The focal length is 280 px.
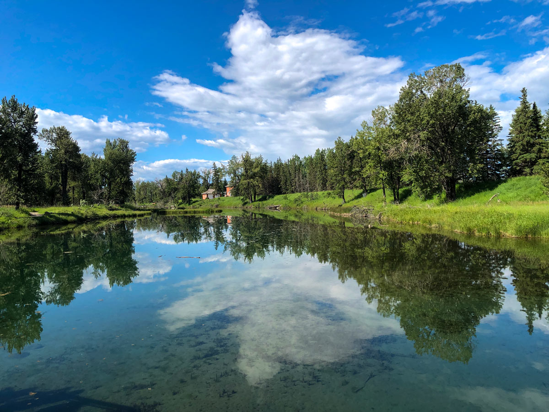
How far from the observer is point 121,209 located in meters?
50.7

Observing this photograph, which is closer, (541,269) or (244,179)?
(541,269)

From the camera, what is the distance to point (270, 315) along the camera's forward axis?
24.9 ft

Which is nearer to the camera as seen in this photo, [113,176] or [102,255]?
[102,255]

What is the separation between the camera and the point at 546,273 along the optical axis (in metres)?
10.9

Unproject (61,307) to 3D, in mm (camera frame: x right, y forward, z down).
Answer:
(-6375, 8398, 3053)

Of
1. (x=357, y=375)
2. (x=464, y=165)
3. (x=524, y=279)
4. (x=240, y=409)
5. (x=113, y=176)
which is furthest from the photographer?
(x=113, y=176)

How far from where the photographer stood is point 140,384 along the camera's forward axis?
4680mm

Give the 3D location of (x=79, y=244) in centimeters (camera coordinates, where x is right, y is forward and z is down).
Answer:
(-1355, 1948, 269)

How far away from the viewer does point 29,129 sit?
37.2 metres

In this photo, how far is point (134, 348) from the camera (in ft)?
19.4

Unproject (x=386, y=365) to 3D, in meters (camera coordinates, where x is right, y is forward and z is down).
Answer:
(2.08, 5.18, 2.96)

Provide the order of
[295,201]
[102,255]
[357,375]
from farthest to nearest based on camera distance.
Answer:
1. [295,201]
2. [102,255]
3. [357,375]

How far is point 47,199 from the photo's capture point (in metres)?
53.7

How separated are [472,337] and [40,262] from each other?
17769 mm

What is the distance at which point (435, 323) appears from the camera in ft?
22.7

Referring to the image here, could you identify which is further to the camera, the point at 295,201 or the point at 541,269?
the point at 295,201

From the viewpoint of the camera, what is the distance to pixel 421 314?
7512 millimetres

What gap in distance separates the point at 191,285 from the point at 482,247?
16.2 m

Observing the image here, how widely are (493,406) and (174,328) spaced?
633 cm

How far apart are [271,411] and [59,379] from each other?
3765mm

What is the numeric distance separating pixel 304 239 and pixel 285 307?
534 inches

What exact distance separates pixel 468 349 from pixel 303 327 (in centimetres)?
347
